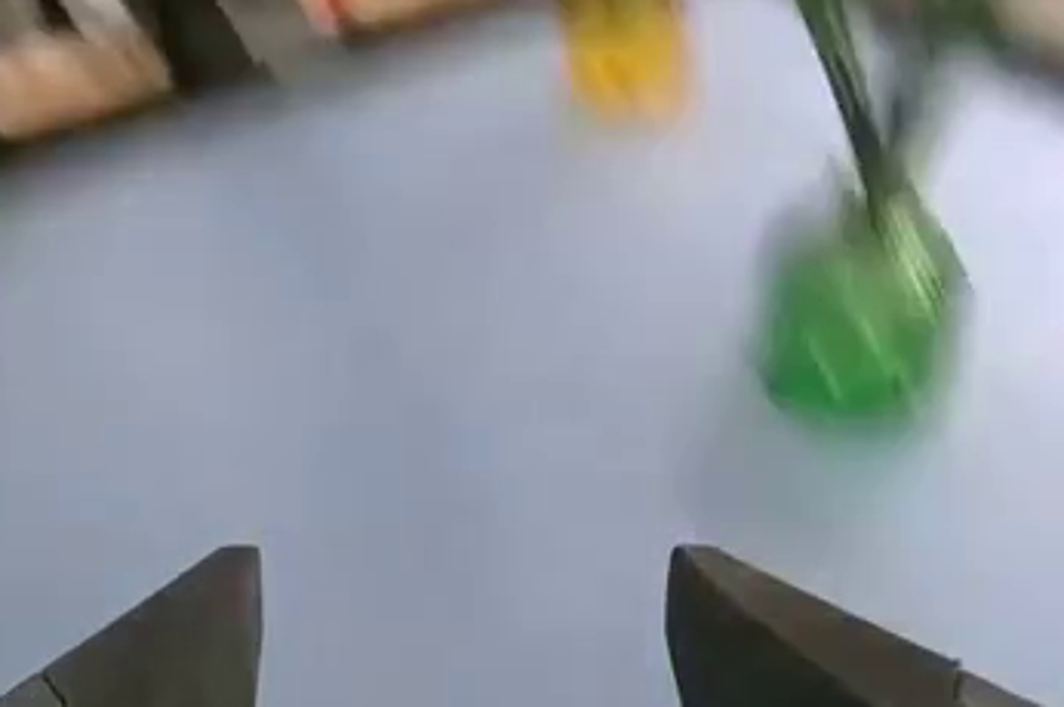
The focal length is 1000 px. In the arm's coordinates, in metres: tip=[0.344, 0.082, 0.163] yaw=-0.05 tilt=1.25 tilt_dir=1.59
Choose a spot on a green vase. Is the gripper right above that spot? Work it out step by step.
Green vase: at (868, 293)
Spot straight below the gripper: below the image
Gap right in the image ≈ 0.122 m
Gap up in the image ≈ 0.204 m
Image right, in the arm's axes = (cos(yaw), sin(yaw)) = (cos(-0.05), sin(-0.05)) = (0.999, -0.050)
Image up, in the arm's axes = (-sin(yaw), cos(yaw)) = (0.050, 0.999)
Move = gap right × image right + gap up × image up = 0.122 × (0.999, -0.050) + 0.204 × (0.050, 0.999) = (0.132, 0.198) m
New position = tip + move = (0.344, 0.082) + (0.132, 0.198) = (0.476, 0.280) m
Distance to move = √(0.132² + 0.198²) = 0.238 m
Lined up (within 0.02 m)? 0.238 ≥ 0.02, so no
